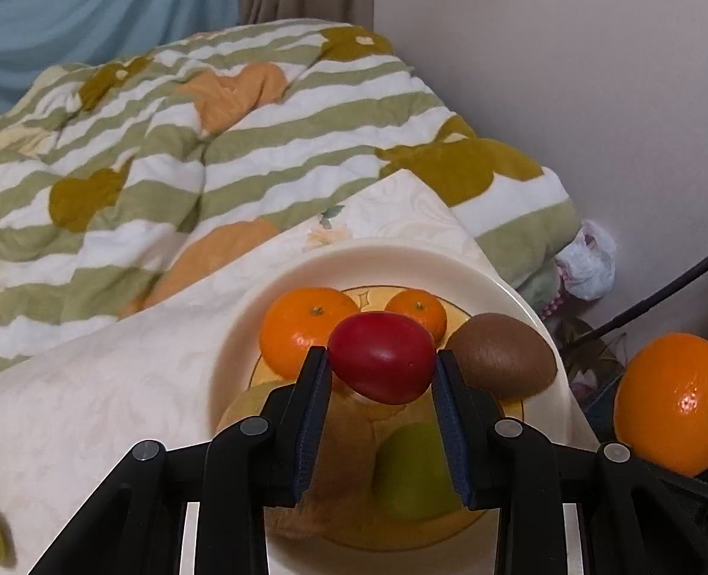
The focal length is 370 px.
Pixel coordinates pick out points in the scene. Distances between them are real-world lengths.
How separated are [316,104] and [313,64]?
171 mm

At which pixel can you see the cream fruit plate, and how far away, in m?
[397,263], 0.227 m

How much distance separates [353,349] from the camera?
0.109m

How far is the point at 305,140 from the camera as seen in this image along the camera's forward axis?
0.598 m

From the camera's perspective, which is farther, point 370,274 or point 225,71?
point 225,71

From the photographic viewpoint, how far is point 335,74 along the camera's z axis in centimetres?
69.4

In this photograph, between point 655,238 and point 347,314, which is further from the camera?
point 655,238

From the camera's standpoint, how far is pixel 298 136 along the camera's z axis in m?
0.607

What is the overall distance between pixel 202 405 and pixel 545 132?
76.8 centimetres

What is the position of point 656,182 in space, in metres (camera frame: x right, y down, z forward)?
(0.513, -0.172, 0.451)

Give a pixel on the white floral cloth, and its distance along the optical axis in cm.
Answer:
(87,413), 18.8 cm

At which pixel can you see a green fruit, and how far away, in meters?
(415, 473), 0.142 meters

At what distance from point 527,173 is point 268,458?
476 mm

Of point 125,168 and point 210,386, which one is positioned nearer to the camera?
point 210,386

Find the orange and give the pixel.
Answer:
[676,404]

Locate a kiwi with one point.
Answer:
[502, 356]

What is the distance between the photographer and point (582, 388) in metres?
0.640

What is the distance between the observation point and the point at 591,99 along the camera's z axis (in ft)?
1.646

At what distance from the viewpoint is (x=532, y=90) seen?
2.030 feet

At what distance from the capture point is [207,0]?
0.932 m

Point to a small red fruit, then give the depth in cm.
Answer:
[383, 356], 10.7 cm

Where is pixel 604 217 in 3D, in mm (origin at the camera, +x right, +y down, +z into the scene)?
(486, -132, 589)

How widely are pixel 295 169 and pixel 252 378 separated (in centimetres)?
41.5
